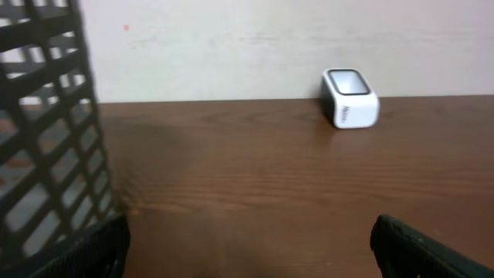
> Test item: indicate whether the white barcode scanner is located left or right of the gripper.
right
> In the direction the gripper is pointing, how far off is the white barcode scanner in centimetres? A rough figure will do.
39
